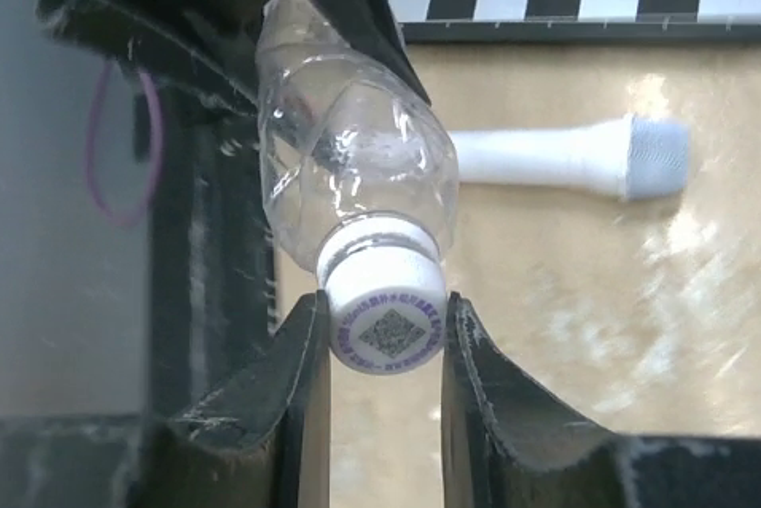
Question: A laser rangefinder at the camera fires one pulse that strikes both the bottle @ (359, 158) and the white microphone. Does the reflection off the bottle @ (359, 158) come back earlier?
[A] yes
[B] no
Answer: A

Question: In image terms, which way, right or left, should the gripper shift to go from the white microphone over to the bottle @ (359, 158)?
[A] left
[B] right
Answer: A

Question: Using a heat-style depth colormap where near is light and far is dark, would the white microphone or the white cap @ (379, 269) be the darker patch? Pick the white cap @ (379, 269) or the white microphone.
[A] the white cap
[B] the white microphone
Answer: B

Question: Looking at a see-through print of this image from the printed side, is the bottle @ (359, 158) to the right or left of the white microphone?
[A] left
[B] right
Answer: A

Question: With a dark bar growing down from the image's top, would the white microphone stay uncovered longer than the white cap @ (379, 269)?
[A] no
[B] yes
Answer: A

